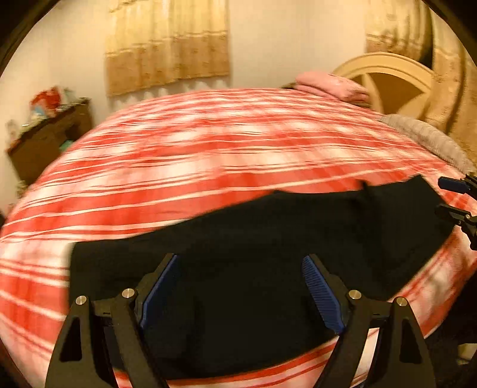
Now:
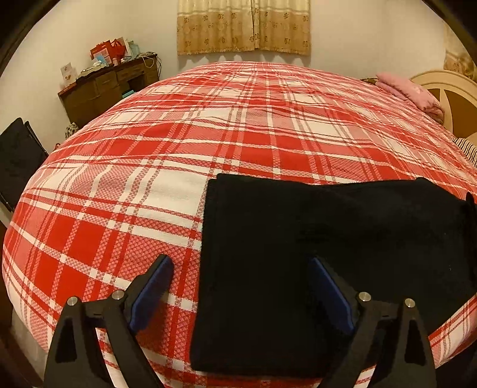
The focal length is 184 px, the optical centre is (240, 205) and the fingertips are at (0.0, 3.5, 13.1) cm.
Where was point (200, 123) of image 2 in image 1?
[85, 193]
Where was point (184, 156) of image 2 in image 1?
[68, 228]
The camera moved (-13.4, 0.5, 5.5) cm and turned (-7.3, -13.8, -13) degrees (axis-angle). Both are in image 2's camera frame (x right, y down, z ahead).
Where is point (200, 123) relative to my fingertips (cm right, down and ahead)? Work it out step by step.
Same point in image 1: (85, 193)
Lens distortion: too large to triangulate
Depth ≈ 22.1 cm
Right of the camera ≈ -5.3 cm
Down from the camera ≈ -10.9 cm
Offset = (right, down, depth) − fingertips = (-5.3, -10.9, 22.1) − (0.0, 3.5, 13.1) = (-5.3, -14.4, 9.0) cm
Between the fingers? no
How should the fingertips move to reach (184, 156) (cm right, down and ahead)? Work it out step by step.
Same point in image 1: (68, 228)
Lens distortion: too large to triangulate
Depth ≈ 16.7 cm
Right of the camera ≈ -5.4 cm
Down from the camera ≈ -4.8 cm
Offset = (right, down, depth) − fingertips = (-5.4, -4.8, 16.7) − (0.0, 3.5, 13.1) = (-5.4, -8.3, 3.6) cm
Between the fingers? no
